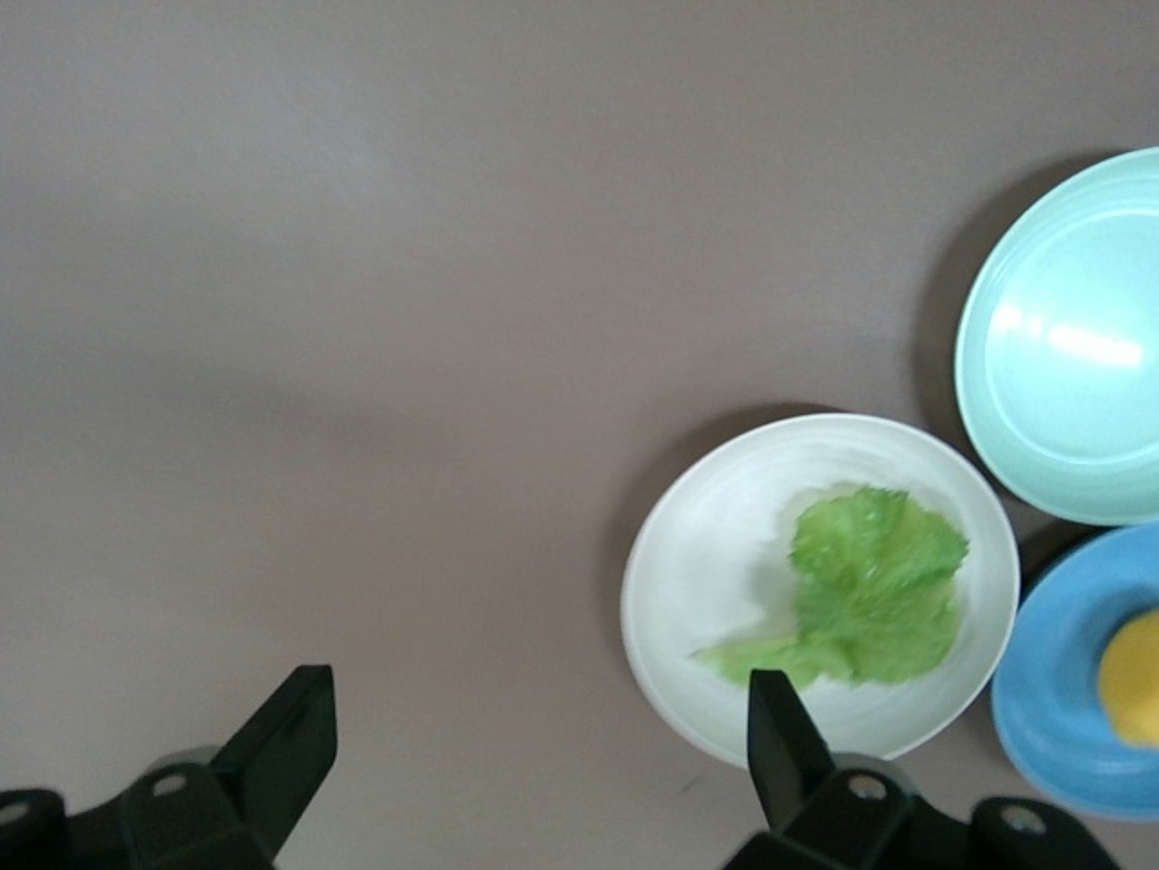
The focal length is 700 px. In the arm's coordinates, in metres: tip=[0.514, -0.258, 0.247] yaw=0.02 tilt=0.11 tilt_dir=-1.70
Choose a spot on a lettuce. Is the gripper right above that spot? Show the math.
Lettuce: pixel (875, 557)
Spot straight below the gripper: (574, 462)
Error right in the picture ≈ 0.174 m
Error up in the picture ≈ -0.054 m
Picture right, in the arm's axes = (cos(yaw), sin(yaw)) = (cos(0.02), sin(0.02)) = (1.000, 0.020)
Picture up, in the arm's axes = (-sin(yaw), cos(yaw)) = (-0.020, 1.000)
Move = error right × picture right + error up × picture up = 0.174 × (1.000, 0.020) + (-0.054) × (-0.020, 1.000) = (0.175, -0.051) m
New position = tip + move = (0.514, -0.258) + (0.175, -0.051) = (0.689, -0.309) m
Length of the move = √(0.175² + (-0.051)²) = 0.182 m
Lined up (within 0.02 m)? 0.182 ≥ 0.02, so no
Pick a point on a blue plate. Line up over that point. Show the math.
Blue plate: pixel (1056, 357)
Spot straight below the gripper: (574, 462)
Error right in the picture ≈ 0.269 m
Error up in the picture ≈ 0.060 m
Picture right, in the arm's axes = (cos(yaw), sin(yaw)) = (cos(0.02), sin(0.02)) = (1.000, 0.020)
Picture up, in the arm's axes = (-sin(yaw), cos(yaw)) = (-0.020, 1.000)
Move = error right × picture right + error up × picture up = 0.269 × (1.000, 0.020) + 0.060 × (-0.020, 1.000) = (0.268, 0.065) m
New position = tip + move = (0.514, -0.258) + (0.268, 0.065) = (0.782, -0.193) m
Length of the move = √(0.268² + 0.065²) = 0.276 m
Already lined up (within 0.02 m)? 0.276 ≥ 0.02, so no
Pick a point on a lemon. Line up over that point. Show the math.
Lemon: pixel (1129, 669)
Spot straight below the gripper: (574, 462)
Error right in the picture ≈ 0.319 m
Error up in the picture ≈ -0.119 m
Picture right, in the arm's axes = (cos(yaw), sin(yaw)) = (cos(0.02), sin(0.02)) = (1.000, 0.020)
Picture up, in the arm's axes = (-sin(yaw), cos(yaw)) = (-0.020, 1.000)
Move = error right × picture right + error up × picture up = 0.319 × (1.000, 0.020) + (-0.119) × (-0.020, 1.000) = (0.321, -0.113) m
New position = tip + move = (0.514, -0.258) + (0.321, -0.113) = (0.835, -0.371) m
Length of the move = √(0.321² + (-0.113)²) = 0.340 m
Already lined up (within 0.02 m)? 0.340 ≥ 0.02, so no
